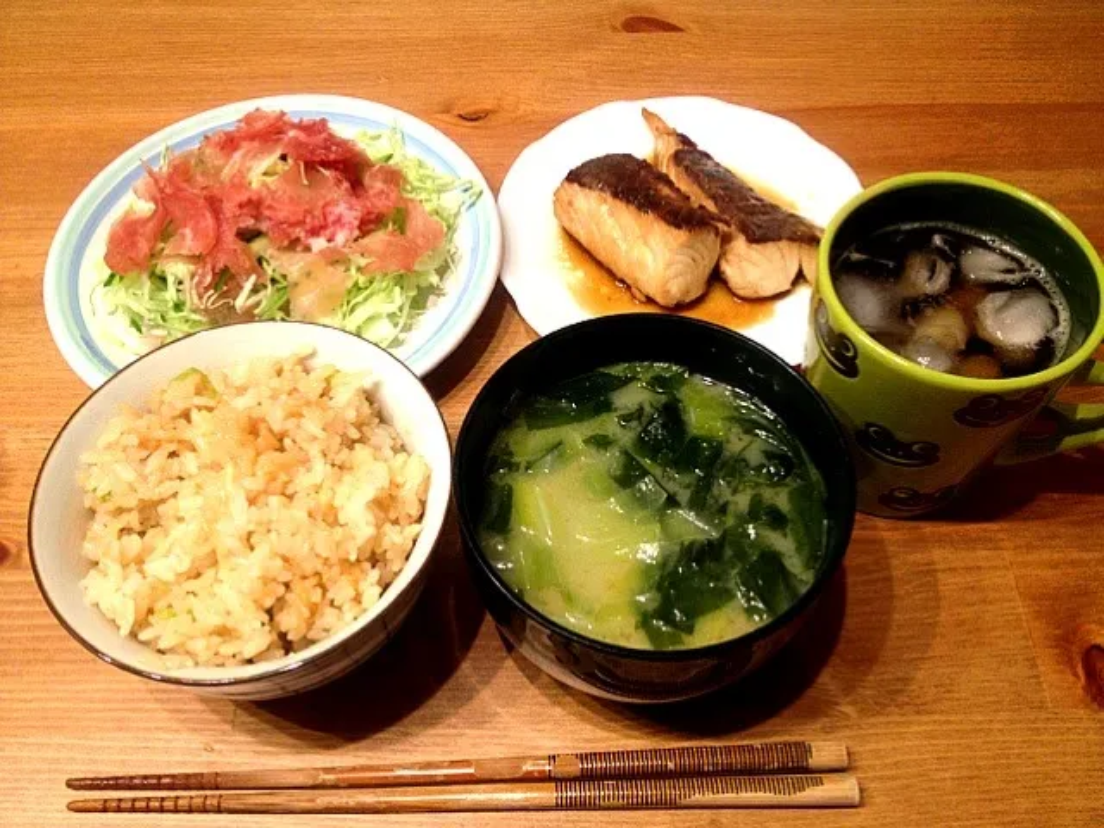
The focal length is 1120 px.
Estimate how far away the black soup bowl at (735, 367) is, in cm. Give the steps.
Edges: (455, 508), (855, 508)
Real span ≈ 11.5 cm
Span in pixels = 855 − 455 = 400 px
Depth = focal length × real span ÷ span in pixels = 1120 × 11.5 ÷ 400 = 32.2 cm
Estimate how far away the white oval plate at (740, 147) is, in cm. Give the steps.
Edges: (498, 190), (861, 188)
Real span ≈ 15.7 cm
Span in pixels = √((861 − 498)² + (190 − 188)²) = 363 px
Depth = focal length × real span ÷ span in pixels = 1120 × 15.7 ÷ 363 = 48.4 cm
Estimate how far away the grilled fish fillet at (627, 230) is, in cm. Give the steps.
Edges: (566, 174), (706, 290)
Real span ≈ 7.1 cm
Span in pixels = √((706 − 566)² + (290 − 174)²) = 182 px
Depth = focal length × real span ÷ span in pixels = 1120 × 7.1 ÷ 182 = 43.7 cm
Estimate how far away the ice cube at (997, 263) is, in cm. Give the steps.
Edges: (958, 259), (1028, 276)
Real span ≈ 2.3 cm
Span in pixels = √((1028 − 958)² + (276 − 259)²) = 72 px
Depth = focal length × real span ÷ span in pixels = 1120 × 2.3 ÷ 72 = 35.8 cm
